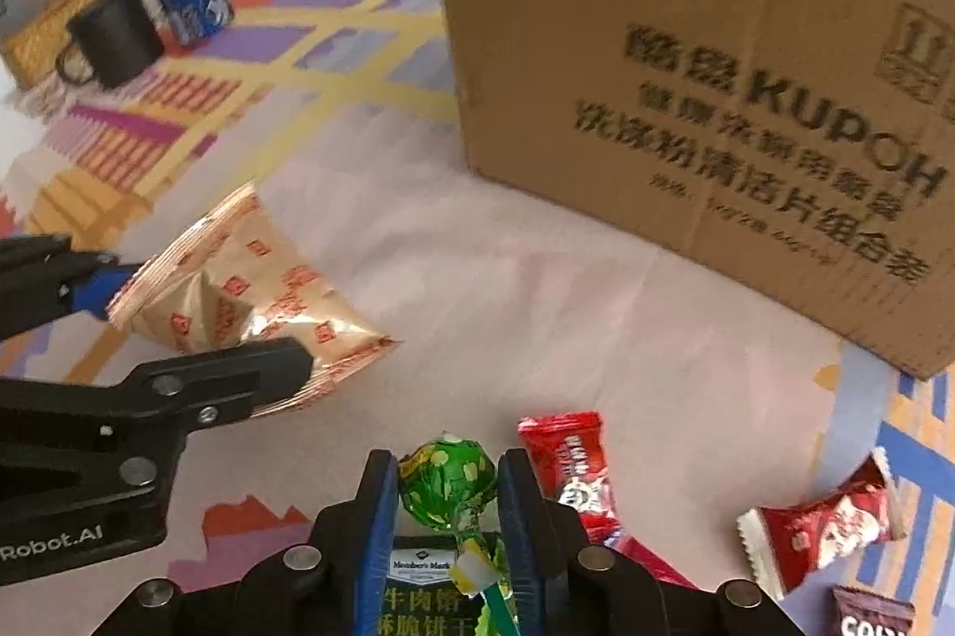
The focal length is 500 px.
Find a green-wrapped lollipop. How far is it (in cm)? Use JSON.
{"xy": [446, 479], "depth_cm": 11.4}
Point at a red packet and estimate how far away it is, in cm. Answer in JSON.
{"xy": [792, 544], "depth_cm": 11.2}
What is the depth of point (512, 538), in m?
0.095
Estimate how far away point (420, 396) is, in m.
0.171
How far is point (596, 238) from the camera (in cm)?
19.3
